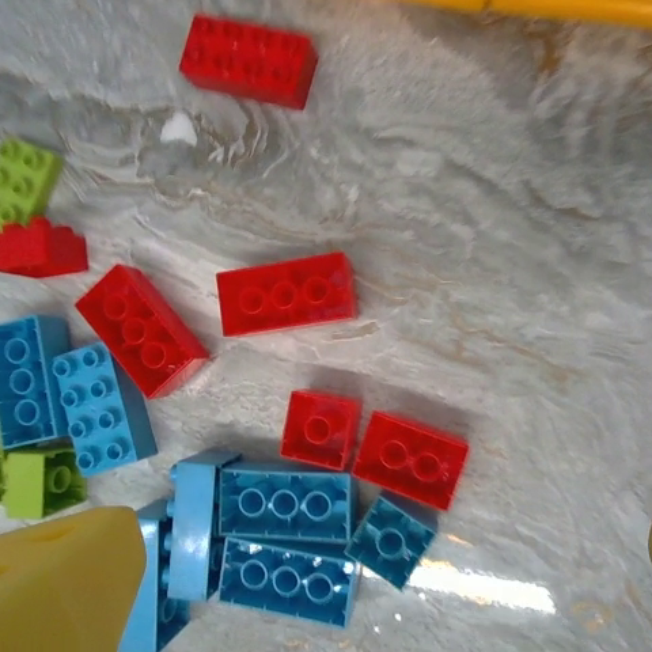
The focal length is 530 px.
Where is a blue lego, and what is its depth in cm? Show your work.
Location: (99, 400)
Edge pixels: (87, 345), (119, 464)
Apparent size = sqrt((119 - 87)^2 + (464 - 345)^2) = 123 px
Actual size: about 6.1 cm
Depth = focal length * actual size / apparent size = 530 * 6.1 / 123 = 26.3 cm
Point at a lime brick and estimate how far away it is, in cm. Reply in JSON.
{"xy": [22, 179], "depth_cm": 28.4}
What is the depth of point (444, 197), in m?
0.27
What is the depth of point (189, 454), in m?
0.28
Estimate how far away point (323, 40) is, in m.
0.28
